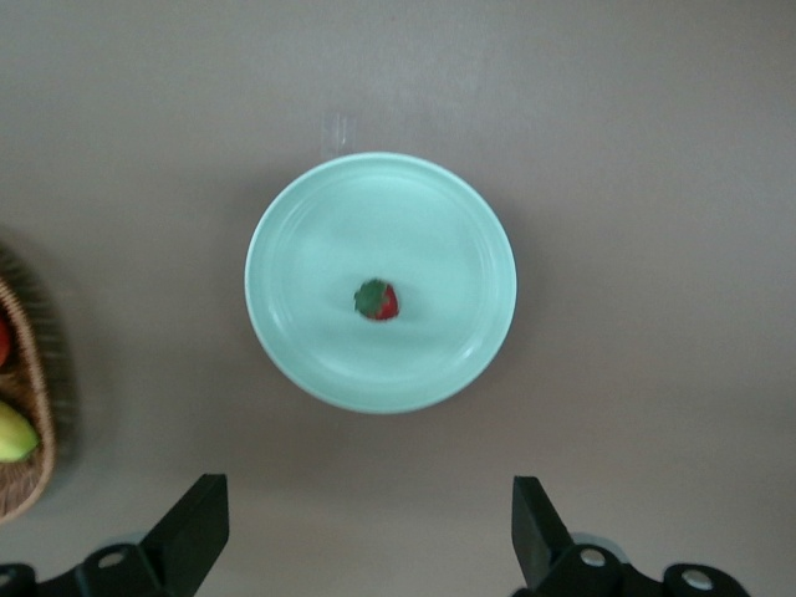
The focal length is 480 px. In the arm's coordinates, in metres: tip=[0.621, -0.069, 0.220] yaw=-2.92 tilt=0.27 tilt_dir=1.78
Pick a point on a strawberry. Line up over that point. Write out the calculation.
Strawberry: pixel (374, 301)
Spot straight below the gripper: (387, 293)
Gap right in the image ≈ -0.008 m
Gap up in the image ≈ -0.004 m
Image right, in the arm's axes = (cos(yaw), sin(yaw)) = (cos(-2.92), sin(-2.92)) = (-0.976, -0.220)
Image up, in the arm's axes = (-sin(yaw), cos(yaw)) = (0.220, -0.976)
Move = gap right * image right + gap up * image up = -0.008 * (-0.976, -0.220) + (-0.004) * (0.220, -0.976) = (0.007, 0.006) m
Target = tip + move = (0.621, -0.069) + (0.007, 0.006) = (0.628, -0.063) m
Distance to move = sqrt(0.007^2 + 0.006^2) = 0.009 m
Lined up before the move (within 0.02 m)? 0.009 < 0.02, so yes
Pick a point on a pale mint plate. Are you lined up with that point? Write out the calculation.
Pale mint plate: pixel (393, 218)
Spot straight below the gripper: (387, 293)
Gap right in the image ≈ 0.006 m
Gap up in the image ≈ 0.051 m
Image right, in the arm's axes = (cos(yaw), sin(yaw)) = (cos(-2.92), sin(-2.92)) = (-0.976, -0.220)
Image up, in the arm's axes = (-sin(yaw), cos(yaw)) = (0.220, -0.976)
Move = gap right * image right + gap up * image up = 0.006 * (-0.976, -0.220) + 0.051 * (0.220, -0.976) = (0.005, -0.051) m
Target = tip + move = (0.621, -0.069) + (0.005, -0.051) = (0.626, -0.120) m
Distance to move = sqrt(0.005^2 + (-0.051)^2) = 0.051 m
Lined up (within 0.02 m)? 0.051 >= 0.02, so no
